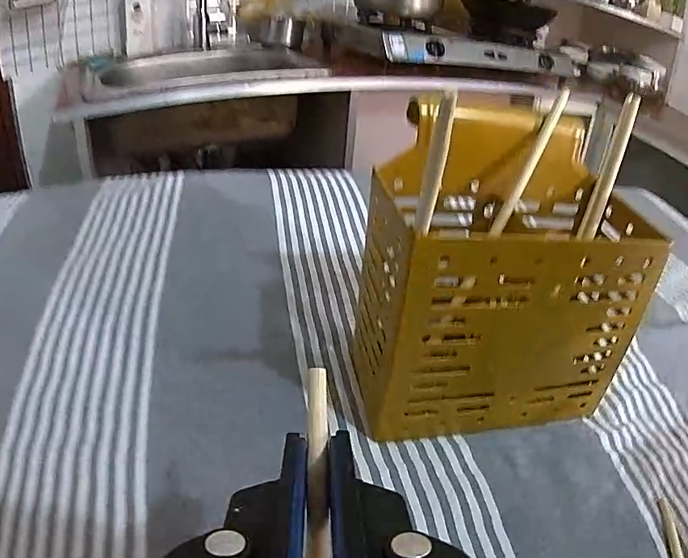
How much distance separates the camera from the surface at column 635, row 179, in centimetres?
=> 137.9 cm.
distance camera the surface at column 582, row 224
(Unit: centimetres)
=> 27.6 cm.
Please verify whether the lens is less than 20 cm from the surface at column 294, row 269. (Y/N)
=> N.
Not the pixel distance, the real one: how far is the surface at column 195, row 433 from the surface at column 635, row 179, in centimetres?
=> 157.2 cm.
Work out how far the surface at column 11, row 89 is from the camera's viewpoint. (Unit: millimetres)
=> 1127 mm.
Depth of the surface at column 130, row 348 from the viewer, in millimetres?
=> 296 mm.
